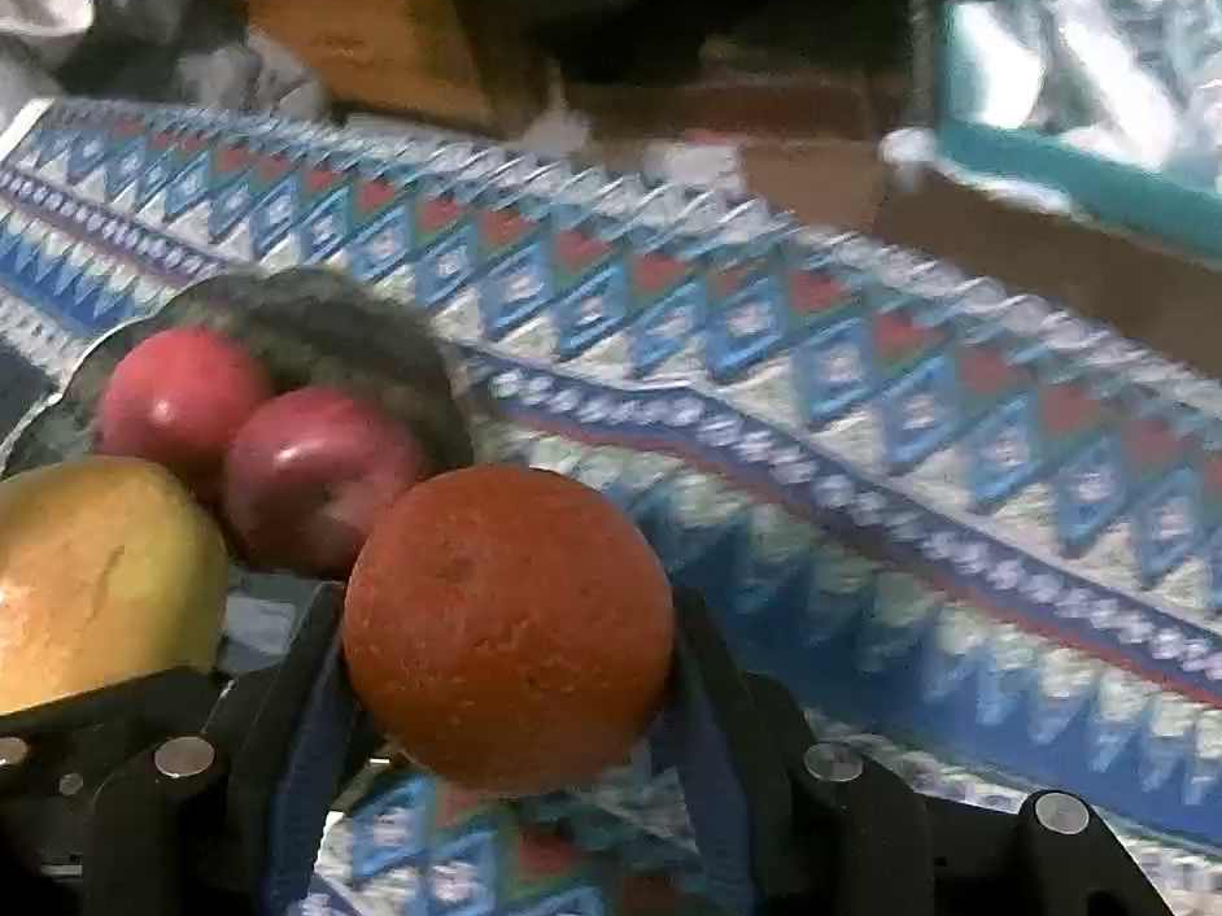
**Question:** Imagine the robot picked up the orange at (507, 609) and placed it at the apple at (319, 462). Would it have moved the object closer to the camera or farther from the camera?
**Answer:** farther

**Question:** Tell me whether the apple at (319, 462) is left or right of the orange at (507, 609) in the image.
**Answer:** left

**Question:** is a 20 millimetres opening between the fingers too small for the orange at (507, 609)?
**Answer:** Yes.

